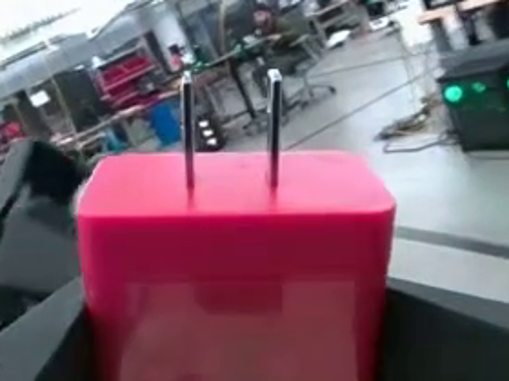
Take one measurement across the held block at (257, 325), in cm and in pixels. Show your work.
Physical size: about 4.4 cm
Opposite edges: (90, 321), (379, 328)
Apparent size = sqrt((379 - 90)^2 + (328 - 321)^2) = 289 px
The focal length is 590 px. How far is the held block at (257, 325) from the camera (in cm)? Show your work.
Depth = focal length * physical size / apparent size = 590 * 4.4 / 289 = 9.0 cm
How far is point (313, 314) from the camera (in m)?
0.09
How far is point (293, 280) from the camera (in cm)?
8.6
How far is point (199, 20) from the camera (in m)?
5.37
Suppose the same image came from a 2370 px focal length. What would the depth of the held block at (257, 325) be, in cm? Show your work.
Depth = focal length * physical size / apparent size = 2370 * 4.4 / 289 = 36.1 cm
